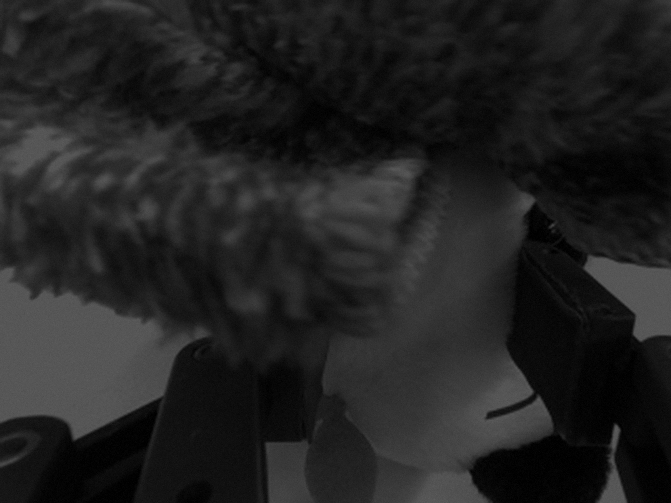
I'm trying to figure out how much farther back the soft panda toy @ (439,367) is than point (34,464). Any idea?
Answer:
1.5 inches
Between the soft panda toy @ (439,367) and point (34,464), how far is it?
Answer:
2.6 inches
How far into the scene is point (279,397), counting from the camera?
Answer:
2.7 inches
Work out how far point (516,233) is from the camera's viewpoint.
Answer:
3.4 inches
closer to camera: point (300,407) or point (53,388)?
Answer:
Point (300,407)
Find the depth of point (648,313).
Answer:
8.7 inches
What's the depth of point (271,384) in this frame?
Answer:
2.7 inches
